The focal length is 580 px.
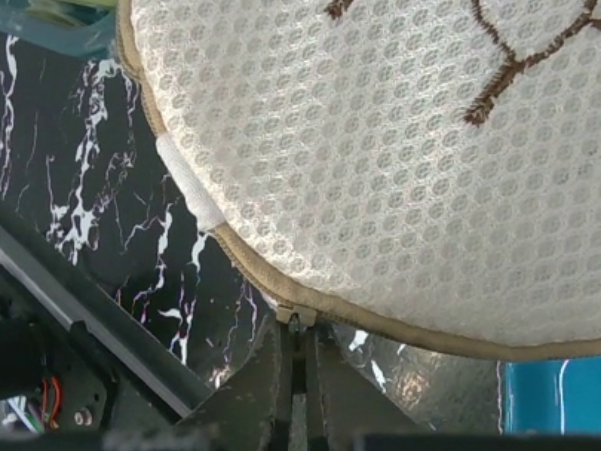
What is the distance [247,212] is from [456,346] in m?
0.053

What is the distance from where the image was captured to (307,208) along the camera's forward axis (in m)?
0.125

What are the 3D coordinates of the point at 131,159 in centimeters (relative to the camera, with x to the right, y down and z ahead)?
(-11.6, -4.5, 40.2)

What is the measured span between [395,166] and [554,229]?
1.30 inches

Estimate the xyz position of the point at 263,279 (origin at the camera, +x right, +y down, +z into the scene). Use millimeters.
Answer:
(-8, 12, 128)

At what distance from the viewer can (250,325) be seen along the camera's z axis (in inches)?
13.28

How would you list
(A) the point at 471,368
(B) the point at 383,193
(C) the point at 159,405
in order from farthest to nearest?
(C) the point at 159,405, (A) the point at 471,368, (B) the point at 383,193

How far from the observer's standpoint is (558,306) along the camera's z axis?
111 mm

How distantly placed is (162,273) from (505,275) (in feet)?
0.994

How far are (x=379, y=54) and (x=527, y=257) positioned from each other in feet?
0.167

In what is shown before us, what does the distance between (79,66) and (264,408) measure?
415 mm

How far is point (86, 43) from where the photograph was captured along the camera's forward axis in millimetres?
284

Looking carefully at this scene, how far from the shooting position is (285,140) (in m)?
0.126

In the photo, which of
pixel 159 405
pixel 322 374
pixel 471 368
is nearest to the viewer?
pixel 322 374

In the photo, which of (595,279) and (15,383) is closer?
(595,279)

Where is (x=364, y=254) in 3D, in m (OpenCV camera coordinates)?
(0.013, 0.006, 0.121)

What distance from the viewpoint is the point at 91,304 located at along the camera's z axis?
44.3 cm

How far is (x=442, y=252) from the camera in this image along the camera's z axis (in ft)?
0.382

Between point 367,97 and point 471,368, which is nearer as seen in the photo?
point 367,97

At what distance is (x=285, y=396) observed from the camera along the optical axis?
90 millimetres

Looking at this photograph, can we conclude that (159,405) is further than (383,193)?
Yes

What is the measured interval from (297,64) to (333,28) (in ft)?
0.034

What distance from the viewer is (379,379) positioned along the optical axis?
28.4 centimetres
